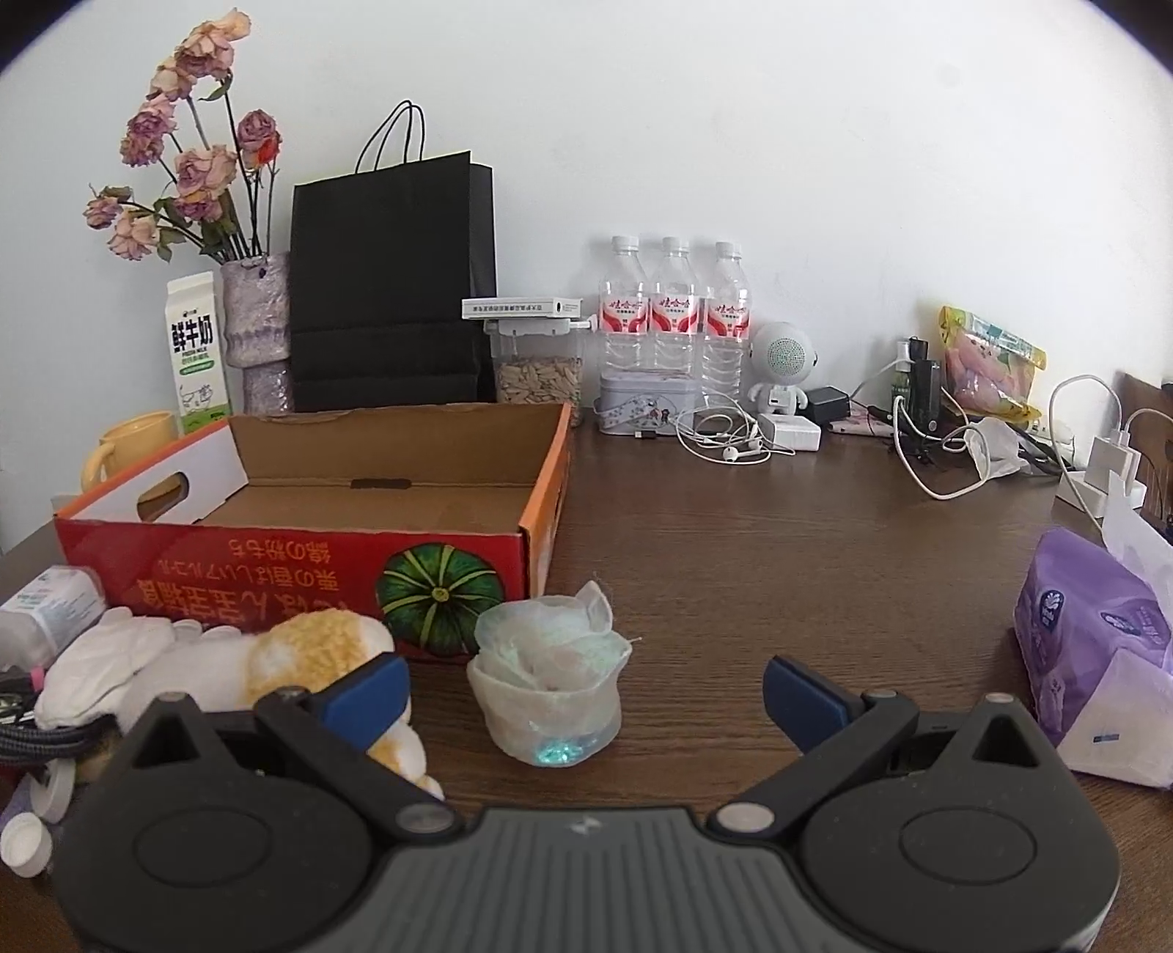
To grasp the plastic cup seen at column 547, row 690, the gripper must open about 2.2 in.
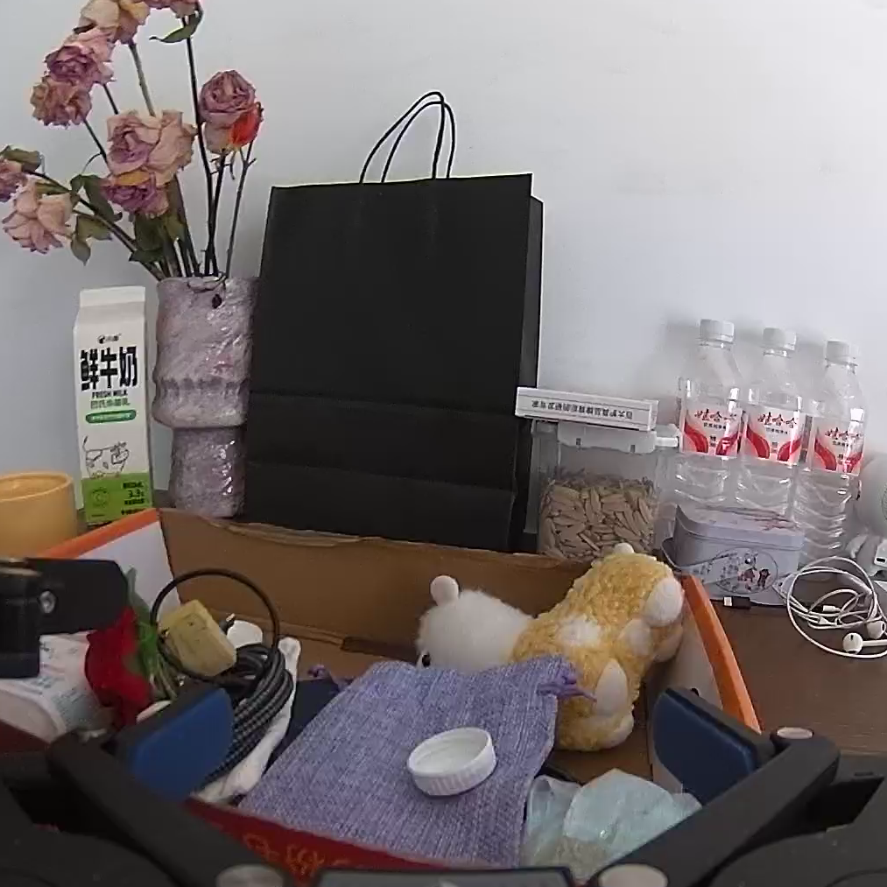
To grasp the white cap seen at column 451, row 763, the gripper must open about 1.2 in.
